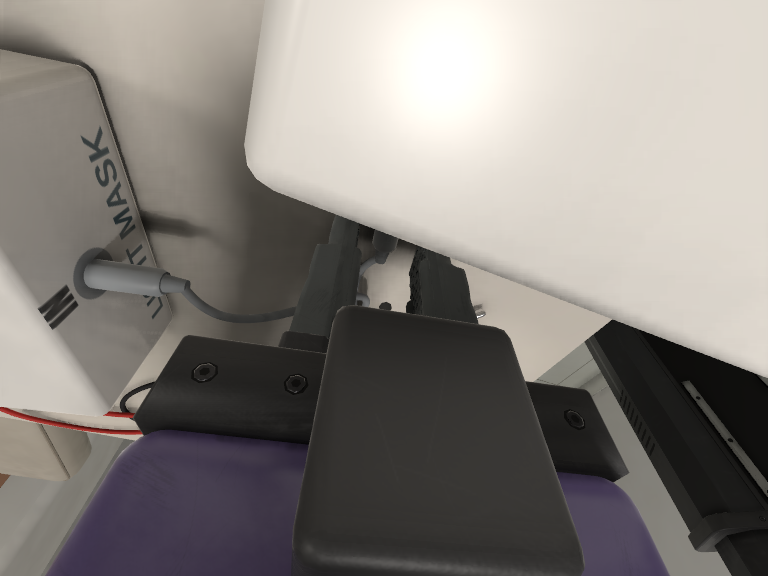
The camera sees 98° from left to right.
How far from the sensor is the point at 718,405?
0.462 meters

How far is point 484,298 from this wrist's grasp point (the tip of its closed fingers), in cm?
7.8

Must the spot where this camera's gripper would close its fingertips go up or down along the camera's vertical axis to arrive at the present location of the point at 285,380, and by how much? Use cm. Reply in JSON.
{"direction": "down", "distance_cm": 3.9}

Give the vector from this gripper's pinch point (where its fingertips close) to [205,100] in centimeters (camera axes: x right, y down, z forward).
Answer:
(-7.2, -5.4, -2.4)

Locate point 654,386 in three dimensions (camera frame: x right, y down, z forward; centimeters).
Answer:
(41.0, 14.9, 50.6)

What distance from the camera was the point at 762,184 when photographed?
39mm

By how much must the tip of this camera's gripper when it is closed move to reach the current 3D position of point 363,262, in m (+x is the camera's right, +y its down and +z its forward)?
(-0.012, 0.007, 0.023)

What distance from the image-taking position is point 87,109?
4.92 inches

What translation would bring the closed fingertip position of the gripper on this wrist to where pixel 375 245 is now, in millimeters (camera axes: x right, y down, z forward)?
(-5, 0, 7)

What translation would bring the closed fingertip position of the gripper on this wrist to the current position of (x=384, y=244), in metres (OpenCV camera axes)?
(-0.001, 0.000, 0.004)

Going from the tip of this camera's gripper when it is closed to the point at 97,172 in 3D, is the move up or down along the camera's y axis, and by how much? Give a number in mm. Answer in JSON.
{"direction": "up", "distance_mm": 26}

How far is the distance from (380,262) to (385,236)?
1.8cm

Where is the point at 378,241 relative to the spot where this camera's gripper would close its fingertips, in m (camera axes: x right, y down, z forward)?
(-0.004, -0.002, 0.005)

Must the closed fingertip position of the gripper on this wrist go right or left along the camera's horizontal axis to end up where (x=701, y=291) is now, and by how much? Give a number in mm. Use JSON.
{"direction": "right", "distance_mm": 46}

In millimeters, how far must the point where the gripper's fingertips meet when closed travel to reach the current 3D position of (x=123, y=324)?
135

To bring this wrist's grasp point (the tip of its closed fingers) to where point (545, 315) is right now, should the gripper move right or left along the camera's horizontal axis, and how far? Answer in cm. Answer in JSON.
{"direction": "right", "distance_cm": 9.9}

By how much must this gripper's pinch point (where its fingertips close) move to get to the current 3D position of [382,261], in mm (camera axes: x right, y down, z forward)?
(-2, 7, 15)

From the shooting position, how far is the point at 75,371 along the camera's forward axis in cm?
14.0
